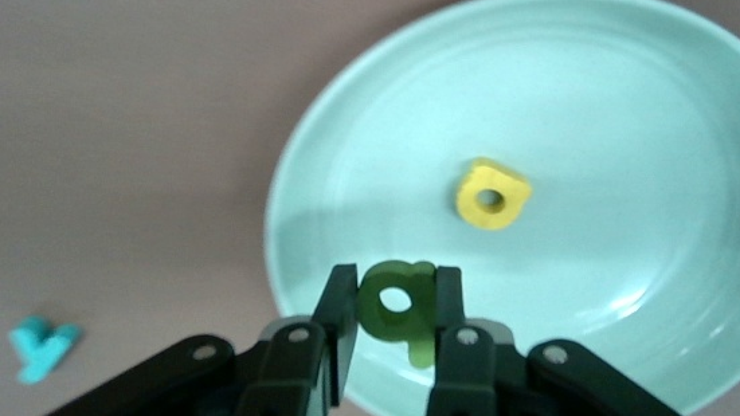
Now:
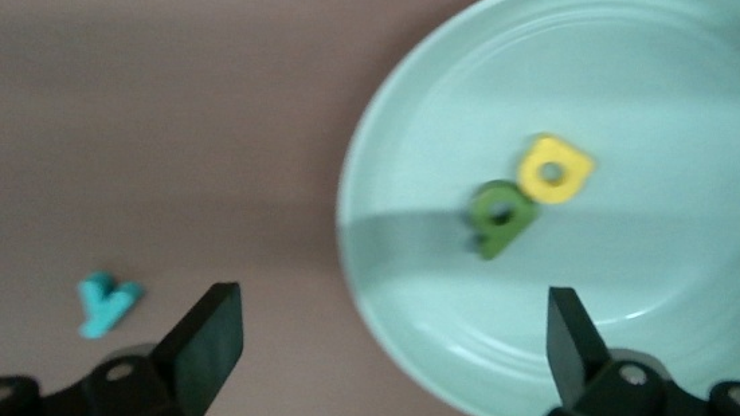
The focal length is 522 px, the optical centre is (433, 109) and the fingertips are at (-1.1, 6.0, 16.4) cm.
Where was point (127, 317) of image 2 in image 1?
[67, 359]
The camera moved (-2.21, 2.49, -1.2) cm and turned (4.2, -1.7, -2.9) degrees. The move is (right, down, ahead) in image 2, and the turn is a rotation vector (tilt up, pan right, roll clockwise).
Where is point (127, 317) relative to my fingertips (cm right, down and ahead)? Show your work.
Match in image 1: (67, 359)
Lens distortion: small
Without the rotation = (67, 359) rotated by (-4.2, 1.7, 2.9) degrees = (63, 383)
Disparity in y = 383 − 317 = 66 px
Pixels from centre = 383 − 109 = 274 px
Depth = (focal length × move down − pixels from centre × move ahead) / disparity = (522 × 2.49 − 274 × (-1.2)) / 66 = (1299.78 − (-328.8)) / 66 = 1628.58 / 66 = 24.7 cm
Right of the camera ≈ -14.6 cm
Down from the camera ≈ 10.0 cm
From the fingertips = (right, down, depth) − fingertips = (-14.6, 10.0, 24.7) − (-1.1, 6.0, 16.4) = (-13.5, 4.0, 8.3) cm
Between the fingers? no
